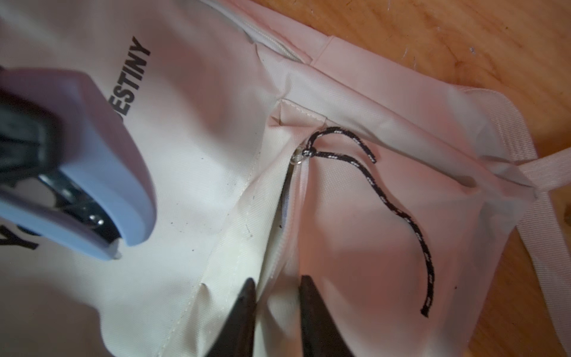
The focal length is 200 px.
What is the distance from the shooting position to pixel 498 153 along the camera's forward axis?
0.15 metres

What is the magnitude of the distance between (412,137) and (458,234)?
0.07 m

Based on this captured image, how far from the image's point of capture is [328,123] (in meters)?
0.15

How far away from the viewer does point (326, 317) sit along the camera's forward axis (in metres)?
0.07

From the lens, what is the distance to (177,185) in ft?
0.52

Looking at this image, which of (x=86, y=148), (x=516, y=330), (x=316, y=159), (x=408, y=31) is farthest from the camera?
(x=408, y=31)

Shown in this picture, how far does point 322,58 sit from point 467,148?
129mm

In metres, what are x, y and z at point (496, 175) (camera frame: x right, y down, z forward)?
(0.157, 0.002, 0.144)

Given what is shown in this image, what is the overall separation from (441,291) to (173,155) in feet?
0.69

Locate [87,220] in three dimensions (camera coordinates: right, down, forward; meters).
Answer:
(-0.072, 0.017, 0.074)

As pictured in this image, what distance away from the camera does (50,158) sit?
5.6 cm

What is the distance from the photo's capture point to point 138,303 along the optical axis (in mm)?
147

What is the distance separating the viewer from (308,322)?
0.236ft

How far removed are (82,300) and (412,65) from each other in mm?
354

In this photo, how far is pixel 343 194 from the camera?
0.12m

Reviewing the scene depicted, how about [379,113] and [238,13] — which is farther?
[238,13]
